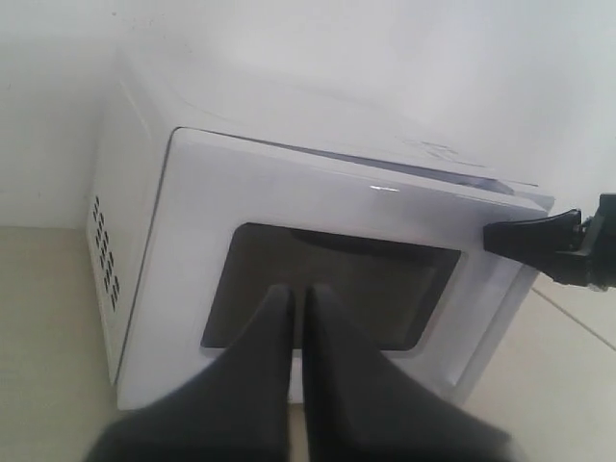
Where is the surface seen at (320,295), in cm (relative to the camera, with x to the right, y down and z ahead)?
(0.3, 2.0, 10.8)

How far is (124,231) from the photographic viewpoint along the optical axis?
0.415 meters

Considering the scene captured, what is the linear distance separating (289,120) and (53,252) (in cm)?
33.8

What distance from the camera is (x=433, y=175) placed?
0.443 metres

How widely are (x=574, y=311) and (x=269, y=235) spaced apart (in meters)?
0.752

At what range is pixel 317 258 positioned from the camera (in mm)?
404

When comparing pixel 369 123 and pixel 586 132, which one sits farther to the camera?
pixel 586 132

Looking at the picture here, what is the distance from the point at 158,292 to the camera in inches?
13.77

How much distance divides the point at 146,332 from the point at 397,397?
331 millimetres

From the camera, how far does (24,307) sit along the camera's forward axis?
0.476m

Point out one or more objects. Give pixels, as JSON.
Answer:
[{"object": "window", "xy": [385, 279]}]

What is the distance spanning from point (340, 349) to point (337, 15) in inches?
23.79

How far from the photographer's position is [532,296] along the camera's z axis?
0.893m

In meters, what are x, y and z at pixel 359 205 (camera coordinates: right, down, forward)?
(0.044, -0.003, 0.388)

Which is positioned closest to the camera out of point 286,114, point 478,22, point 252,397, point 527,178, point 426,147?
point 252,397

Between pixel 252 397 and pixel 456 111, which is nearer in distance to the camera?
pixel 252 397

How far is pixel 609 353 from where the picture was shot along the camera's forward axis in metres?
0.776

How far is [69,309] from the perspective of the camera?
49.1 cm
